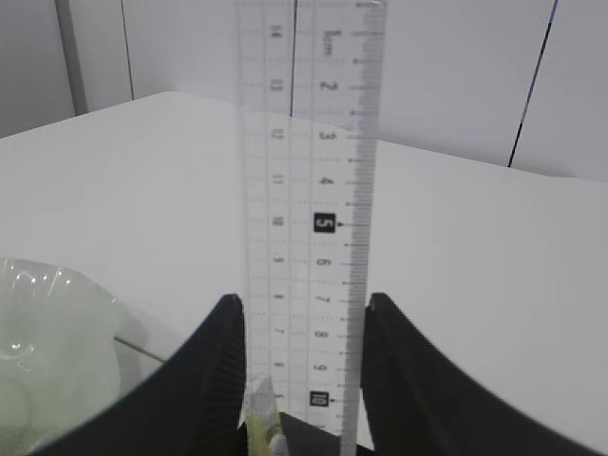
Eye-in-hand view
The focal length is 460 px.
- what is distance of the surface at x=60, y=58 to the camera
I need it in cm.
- Maybe 107 cm.
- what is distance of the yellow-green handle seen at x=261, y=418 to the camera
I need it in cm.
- Maybe 14 cm.
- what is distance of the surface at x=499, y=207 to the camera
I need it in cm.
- Maybe 60 cm.
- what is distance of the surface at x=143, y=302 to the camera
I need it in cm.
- Maybe 41 cm.
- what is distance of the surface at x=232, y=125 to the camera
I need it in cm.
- Maybe 83 cm.
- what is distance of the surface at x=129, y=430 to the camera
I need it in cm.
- Maybe 6 cm.
